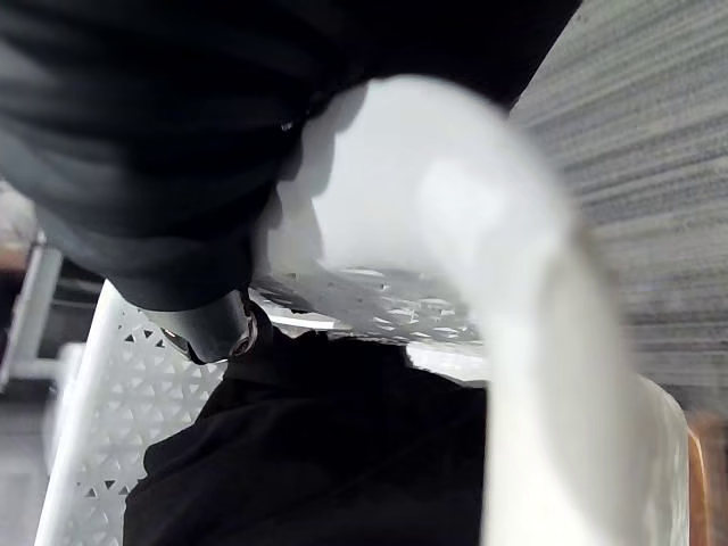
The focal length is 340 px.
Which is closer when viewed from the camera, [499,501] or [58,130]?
[58,130]

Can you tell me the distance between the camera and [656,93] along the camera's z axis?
1.670ft

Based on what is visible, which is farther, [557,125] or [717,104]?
[557,125]

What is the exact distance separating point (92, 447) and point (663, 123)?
0.738 meters

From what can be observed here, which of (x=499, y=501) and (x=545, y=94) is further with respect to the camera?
(x=545, y=94)

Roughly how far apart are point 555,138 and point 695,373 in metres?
0.429

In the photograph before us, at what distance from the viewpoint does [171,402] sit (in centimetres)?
18.2

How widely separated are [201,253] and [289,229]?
17 millimetres

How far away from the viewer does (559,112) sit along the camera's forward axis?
622mm

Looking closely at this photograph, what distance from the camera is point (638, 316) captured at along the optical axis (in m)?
0.477

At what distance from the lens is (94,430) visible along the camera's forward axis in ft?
0.546

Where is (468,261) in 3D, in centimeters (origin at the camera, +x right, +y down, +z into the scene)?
(1.8, -0.4, 5.5)

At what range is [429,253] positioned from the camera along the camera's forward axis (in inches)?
2.39

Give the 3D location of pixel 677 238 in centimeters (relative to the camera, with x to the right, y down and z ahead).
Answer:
(43.7, -6.3, 46.1)

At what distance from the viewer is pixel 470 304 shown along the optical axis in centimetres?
6.1

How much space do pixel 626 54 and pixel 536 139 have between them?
0.172 metres

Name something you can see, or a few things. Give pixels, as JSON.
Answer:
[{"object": "black cloth", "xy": [317, 444]}]

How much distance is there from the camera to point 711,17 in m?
0.466
